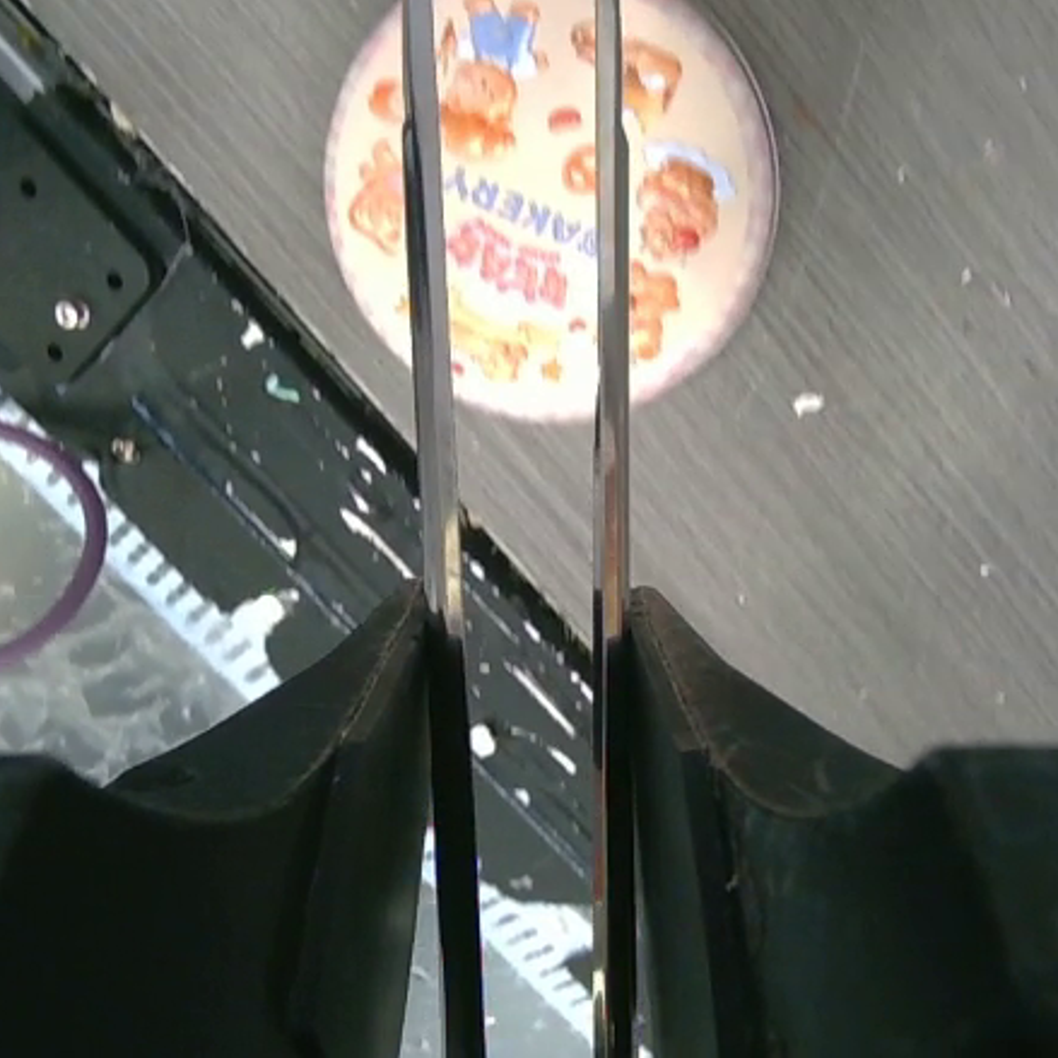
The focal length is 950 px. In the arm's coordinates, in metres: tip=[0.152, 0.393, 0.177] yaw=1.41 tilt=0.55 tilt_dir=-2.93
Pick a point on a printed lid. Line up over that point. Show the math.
Printed lid: at (516, 15)
Going straight down, the gripper lands at: (643, 375)
Gap right in the picture ~ -0.037 m
Gap up in the picture ~ 0.098 m
Picture right, in the arm's axes = (cos(yaw), sin(yaw)) = (cos(1.41), sin(1.41)) = (0.160, 0.987)
Picture up, in the arm's axes = (-sin(yaw), cos(yaw)) = (-0.987, 0.160)
Move = gap right * picture right + gap up * picture up = -0.037 * (0.160, 0.987) + 0.098 * (-0.987, 0.160) = (-0.103, -0.021) m
Goal = tip + move = (0.152, 0.393) + (-0.103, -0.021) = (0.049, 0.372) m
Length of the move = sqrt((-0.103)**2 + (-0.021)**2) = 0.105 m
Lined up to begin with (within 0.02 m)? 0.105 >= 0.02, so no
